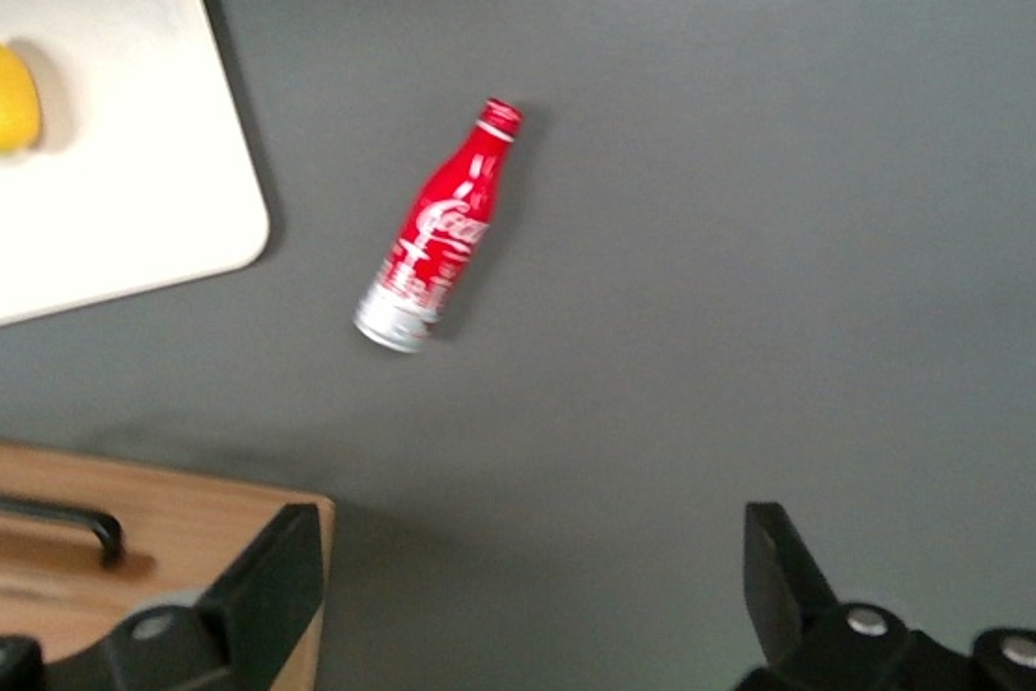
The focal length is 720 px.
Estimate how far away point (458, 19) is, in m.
0.511
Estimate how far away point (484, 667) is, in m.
0.587
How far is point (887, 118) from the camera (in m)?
0.526
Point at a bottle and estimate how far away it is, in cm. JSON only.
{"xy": [452, 211], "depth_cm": 48.3}
